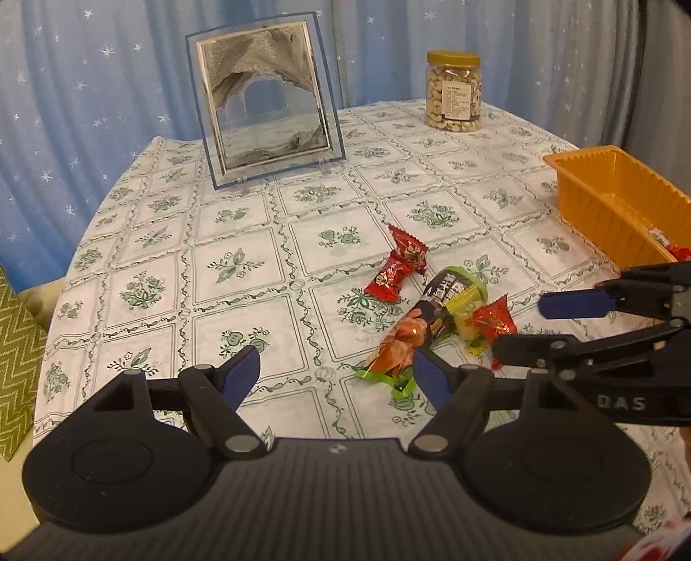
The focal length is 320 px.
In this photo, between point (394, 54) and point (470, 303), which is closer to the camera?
point (470, 303)

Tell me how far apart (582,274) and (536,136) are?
35.8 centimetres

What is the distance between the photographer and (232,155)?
36.4 centimetres

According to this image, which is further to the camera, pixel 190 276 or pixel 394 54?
pixel 394 54

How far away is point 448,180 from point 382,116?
27.7cm

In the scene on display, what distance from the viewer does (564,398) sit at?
6.9 centimetres

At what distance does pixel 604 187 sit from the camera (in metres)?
0.323

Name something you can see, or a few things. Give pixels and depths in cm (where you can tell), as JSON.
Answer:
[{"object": "long green-edged packet", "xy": [410, 336], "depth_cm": 19.2}, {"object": "green zigzag cushion", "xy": [18, 336]}, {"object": "orange bin", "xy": [604, 207], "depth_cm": 22.2}, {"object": "red packet", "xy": [492, 321], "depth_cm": 19.1}]

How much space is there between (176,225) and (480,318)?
0.330 metres

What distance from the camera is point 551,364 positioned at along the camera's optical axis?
122 millimetres

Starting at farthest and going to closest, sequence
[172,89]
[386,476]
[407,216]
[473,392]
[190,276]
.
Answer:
[172,89] → [407,216] → [190,276] → [473,392] → [386,476]

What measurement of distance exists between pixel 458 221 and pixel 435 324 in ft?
0.493

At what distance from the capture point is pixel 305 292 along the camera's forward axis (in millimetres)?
256

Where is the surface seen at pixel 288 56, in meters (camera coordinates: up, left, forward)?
(0.270, 0.060, 0.336)

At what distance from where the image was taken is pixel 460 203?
32.6 cm

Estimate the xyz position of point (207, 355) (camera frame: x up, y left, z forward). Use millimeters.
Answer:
(-60, 95, 218)

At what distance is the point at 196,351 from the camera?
0.725 feet

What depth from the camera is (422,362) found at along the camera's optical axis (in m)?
0.122
